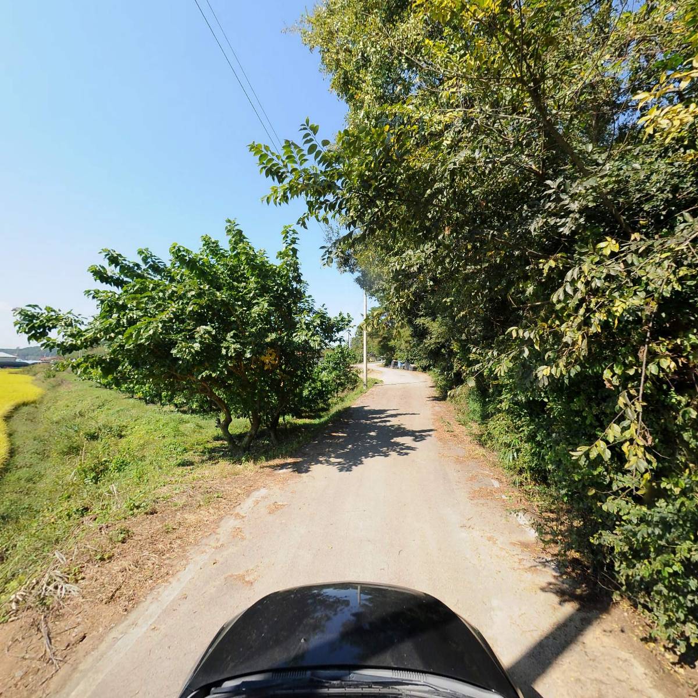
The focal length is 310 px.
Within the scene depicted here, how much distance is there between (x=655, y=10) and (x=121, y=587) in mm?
7822

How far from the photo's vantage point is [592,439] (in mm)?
3057

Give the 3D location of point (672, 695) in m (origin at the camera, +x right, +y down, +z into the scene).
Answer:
(2.21, 2.36, 2.12)

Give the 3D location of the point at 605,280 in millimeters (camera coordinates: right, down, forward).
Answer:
(2028, -540, 2447)

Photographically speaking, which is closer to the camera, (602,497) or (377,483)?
(602,497)

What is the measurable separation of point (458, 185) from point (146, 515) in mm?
6376

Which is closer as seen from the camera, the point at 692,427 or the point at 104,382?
the point at 692,427

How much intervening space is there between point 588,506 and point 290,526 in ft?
11.9

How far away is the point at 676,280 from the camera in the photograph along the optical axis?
81.1 inches

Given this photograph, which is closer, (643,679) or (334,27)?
(643,679)

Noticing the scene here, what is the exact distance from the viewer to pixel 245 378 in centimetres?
802

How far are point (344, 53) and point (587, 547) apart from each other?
11.3 metres

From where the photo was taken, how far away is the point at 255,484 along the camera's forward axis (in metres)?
5.99

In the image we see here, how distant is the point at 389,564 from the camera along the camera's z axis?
3.59 metres

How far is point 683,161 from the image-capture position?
2463mm

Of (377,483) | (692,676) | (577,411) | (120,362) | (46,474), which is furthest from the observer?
(46,474)

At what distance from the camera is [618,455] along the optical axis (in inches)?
113

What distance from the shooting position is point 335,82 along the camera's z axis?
354 inches

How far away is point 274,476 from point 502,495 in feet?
14.1

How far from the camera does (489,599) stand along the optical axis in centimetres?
304

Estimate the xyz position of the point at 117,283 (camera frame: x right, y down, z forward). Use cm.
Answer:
(-554, -156, 741)

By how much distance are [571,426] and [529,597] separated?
5.71ft

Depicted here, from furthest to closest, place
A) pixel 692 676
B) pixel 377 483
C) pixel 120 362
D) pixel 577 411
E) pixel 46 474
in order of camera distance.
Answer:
pixel 46 474
pixel 120 362
pixel 377 483
pixel 577 411
pixel 692 676
